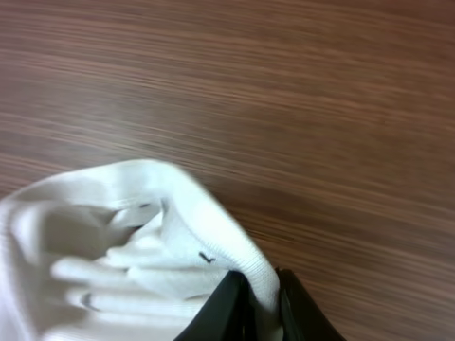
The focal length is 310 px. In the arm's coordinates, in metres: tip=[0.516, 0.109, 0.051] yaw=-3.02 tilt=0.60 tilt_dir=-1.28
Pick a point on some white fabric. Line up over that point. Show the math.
White fabric: at (68, 279)
Spot straight below the gripper: (260, 282)
Gap right in the picture ≈ -0.081 m
Gap up in the picture ≈ -0.006 m
Picture right, in the arm's axes = (cos(yaw), sin(yaw)) = (cos(-3.02), sin(-3.02)) = (-0.993, -0.121)
Picture up, in the arm's axes = (-sin(yaw), cos(yaw)) = (0.121, -0.993)
Move = gap right · picture right + gap up · picture up = -0.081 · (-0.993, -0.121) + (-0.006) · (0.121, -0.993) = (0.080, 0.016) m
Target = tip + move = (0.516, 0.109) + (0.080, 0.016) = (0.596, 0.125) m
Distance to move = √(0.080² + 0.016²) = 0.082 m
Lined up before moving (within 0.02 m)? 0.082 ≥ 0.02, so no
